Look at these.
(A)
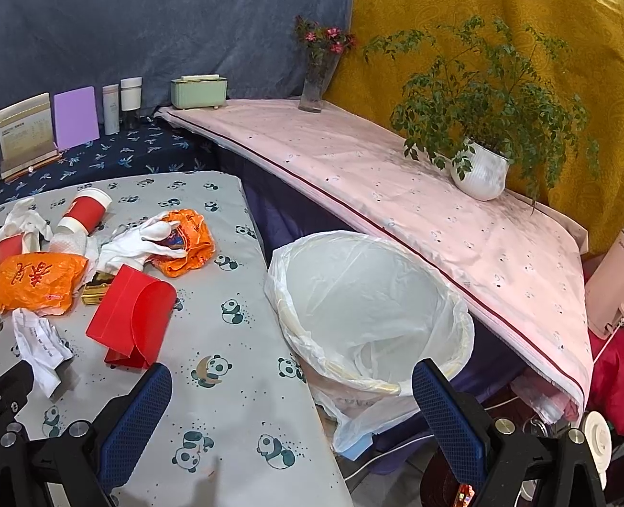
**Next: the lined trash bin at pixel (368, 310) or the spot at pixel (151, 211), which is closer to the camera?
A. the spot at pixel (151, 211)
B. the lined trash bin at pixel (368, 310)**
A

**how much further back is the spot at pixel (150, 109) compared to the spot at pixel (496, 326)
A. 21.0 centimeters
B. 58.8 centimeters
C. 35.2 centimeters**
B

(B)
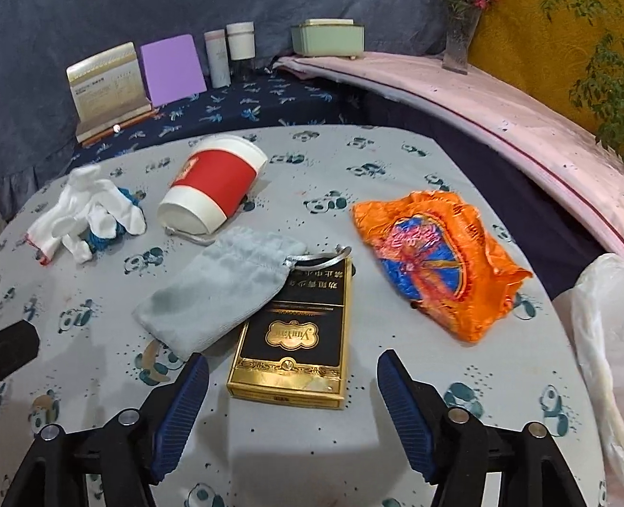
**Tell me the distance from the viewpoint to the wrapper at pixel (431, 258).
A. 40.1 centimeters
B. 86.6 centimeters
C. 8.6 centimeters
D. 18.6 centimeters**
D

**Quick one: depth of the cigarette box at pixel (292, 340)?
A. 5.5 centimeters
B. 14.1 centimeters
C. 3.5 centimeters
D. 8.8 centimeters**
B

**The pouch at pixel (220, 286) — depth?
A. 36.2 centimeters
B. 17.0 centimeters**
B

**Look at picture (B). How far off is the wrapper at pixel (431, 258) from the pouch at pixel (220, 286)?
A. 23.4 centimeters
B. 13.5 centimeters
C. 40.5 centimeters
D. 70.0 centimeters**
B

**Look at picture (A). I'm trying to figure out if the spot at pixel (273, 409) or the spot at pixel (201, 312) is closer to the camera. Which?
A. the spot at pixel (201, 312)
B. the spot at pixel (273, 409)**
B

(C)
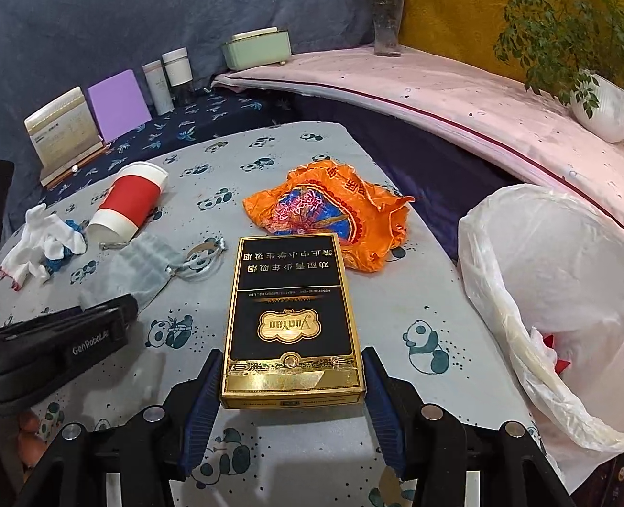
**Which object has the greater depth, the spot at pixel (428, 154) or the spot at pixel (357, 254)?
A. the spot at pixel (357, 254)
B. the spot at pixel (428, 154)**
B

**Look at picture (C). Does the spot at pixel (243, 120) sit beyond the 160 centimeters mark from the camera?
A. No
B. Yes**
A

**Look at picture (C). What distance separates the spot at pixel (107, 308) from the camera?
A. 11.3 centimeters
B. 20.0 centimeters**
A

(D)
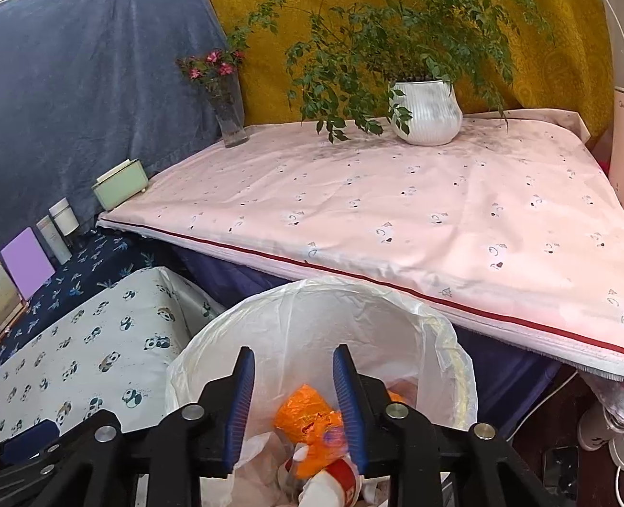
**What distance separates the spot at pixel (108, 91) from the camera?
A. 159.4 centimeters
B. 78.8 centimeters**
B

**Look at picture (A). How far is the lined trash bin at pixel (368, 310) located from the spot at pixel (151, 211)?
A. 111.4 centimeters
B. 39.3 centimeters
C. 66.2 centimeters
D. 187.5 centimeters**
B

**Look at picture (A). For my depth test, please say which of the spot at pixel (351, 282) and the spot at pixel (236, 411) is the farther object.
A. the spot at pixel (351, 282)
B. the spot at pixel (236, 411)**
A

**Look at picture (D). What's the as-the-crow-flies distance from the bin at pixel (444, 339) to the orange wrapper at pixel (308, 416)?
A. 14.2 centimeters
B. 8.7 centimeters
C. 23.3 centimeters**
C

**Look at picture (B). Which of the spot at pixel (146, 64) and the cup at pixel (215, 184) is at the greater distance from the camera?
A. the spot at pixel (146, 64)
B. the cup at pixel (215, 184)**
A

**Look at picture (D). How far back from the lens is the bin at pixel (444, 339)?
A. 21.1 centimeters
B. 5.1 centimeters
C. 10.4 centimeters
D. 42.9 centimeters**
A

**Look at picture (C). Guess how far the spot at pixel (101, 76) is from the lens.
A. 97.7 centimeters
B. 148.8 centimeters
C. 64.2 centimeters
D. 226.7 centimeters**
C

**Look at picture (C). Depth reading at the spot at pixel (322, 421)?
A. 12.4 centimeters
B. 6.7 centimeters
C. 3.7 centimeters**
A

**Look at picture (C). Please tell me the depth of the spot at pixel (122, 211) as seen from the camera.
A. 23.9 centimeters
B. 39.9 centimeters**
A

